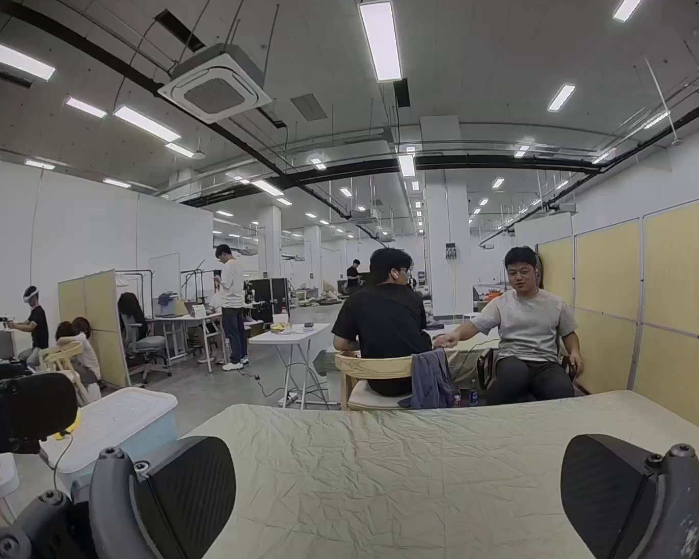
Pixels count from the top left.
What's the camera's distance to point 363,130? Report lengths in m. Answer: roughly 6.952m
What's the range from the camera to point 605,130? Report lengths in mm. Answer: roughly 5031mm
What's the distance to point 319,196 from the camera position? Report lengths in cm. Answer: roughly 788.1cm
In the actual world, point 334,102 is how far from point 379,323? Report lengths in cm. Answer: roughly 619.2cm
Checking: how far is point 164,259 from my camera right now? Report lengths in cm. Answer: roughly 469.6cm
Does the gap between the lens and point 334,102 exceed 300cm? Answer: yes
